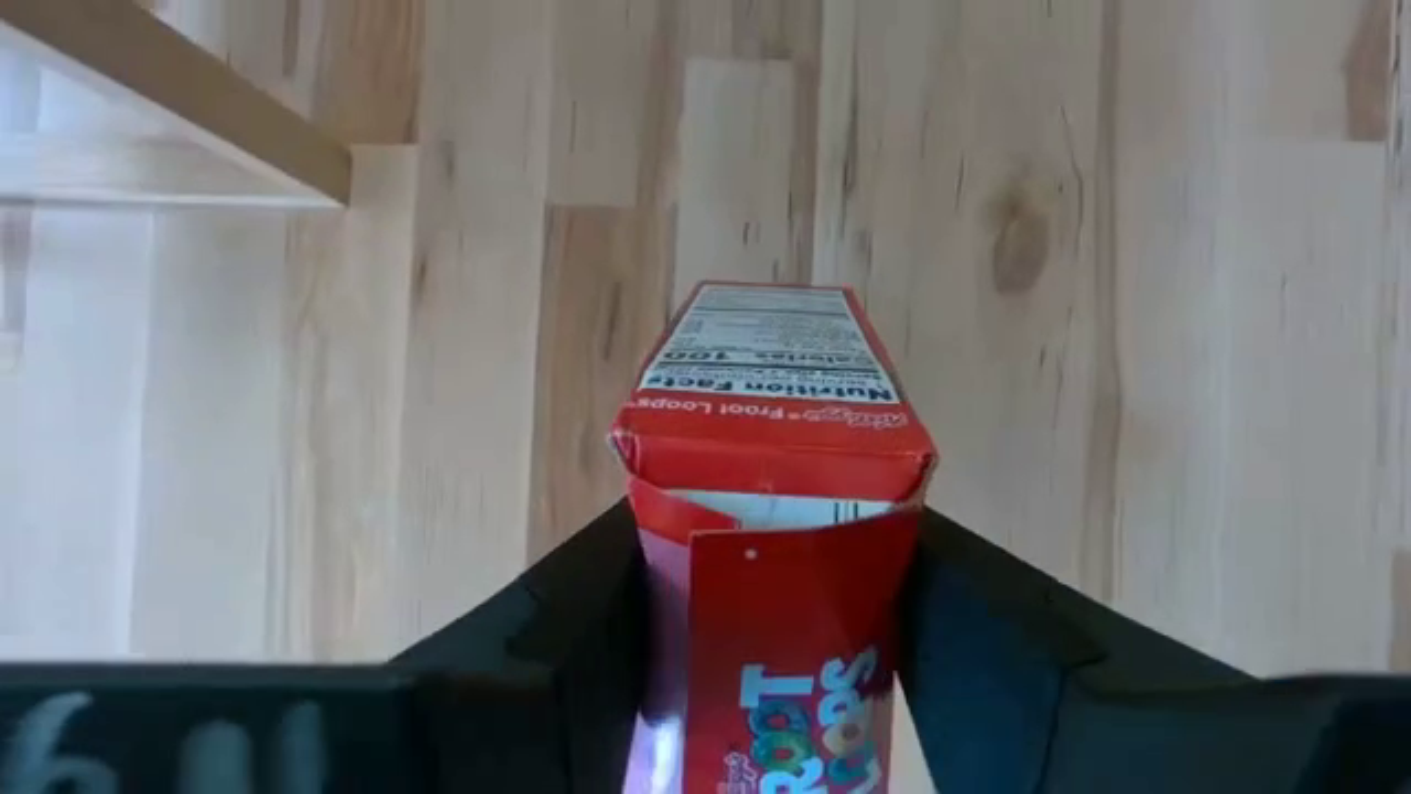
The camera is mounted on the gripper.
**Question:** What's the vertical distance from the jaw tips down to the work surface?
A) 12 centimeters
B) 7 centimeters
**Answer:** A

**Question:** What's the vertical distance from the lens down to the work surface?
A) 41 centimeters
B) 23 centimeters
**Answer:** B

